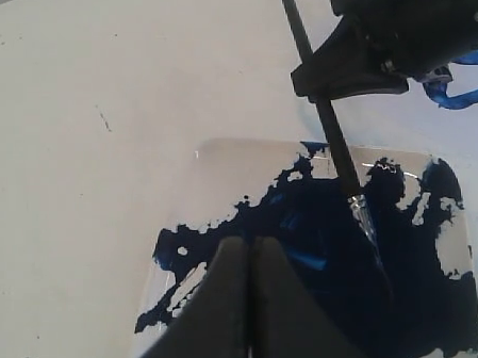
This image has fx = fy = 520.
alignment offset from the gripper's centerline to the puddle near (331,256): Right 7 cm / down 16 cm.
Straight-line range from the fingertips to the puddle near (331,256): 31 cm.
